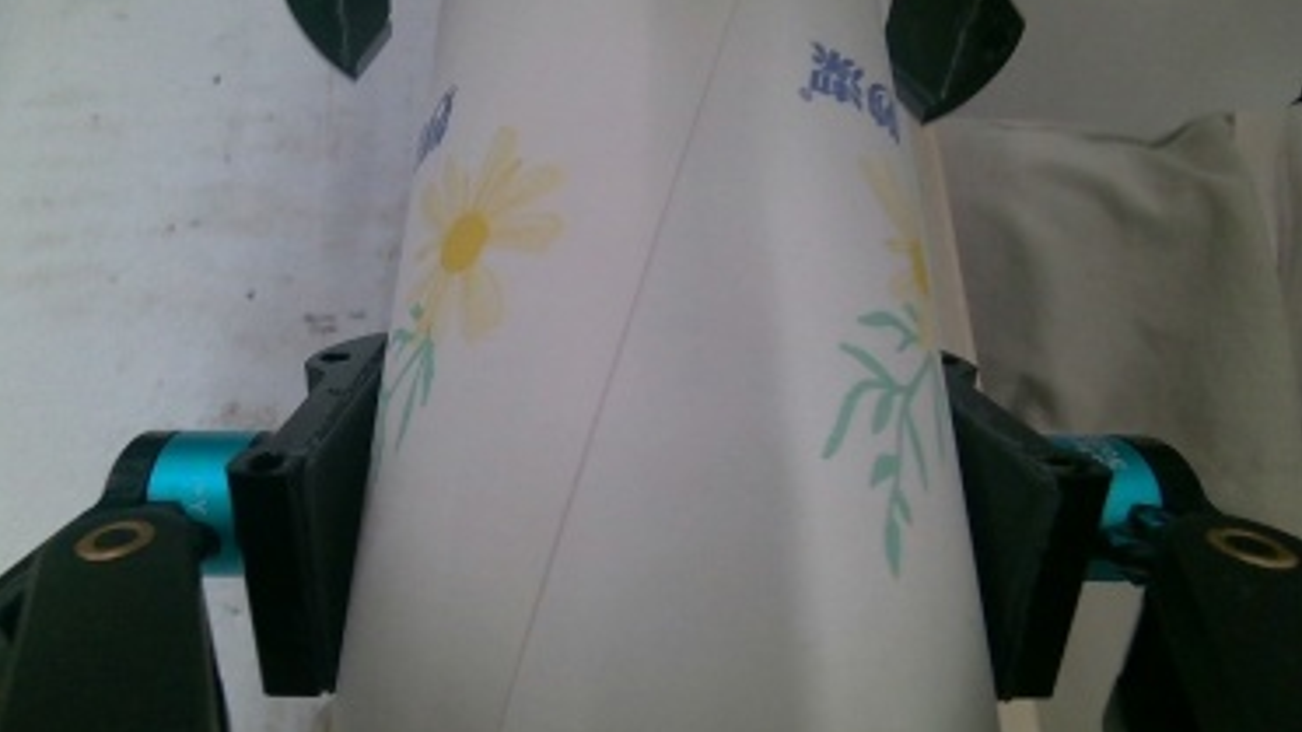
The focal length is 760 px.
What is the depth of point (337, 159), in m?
0.21
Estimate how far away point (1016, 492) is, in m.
0.08
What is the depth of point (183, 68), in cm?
22.0
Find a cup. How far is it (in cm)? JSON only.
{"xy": [663, 394], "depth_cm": 6.7}
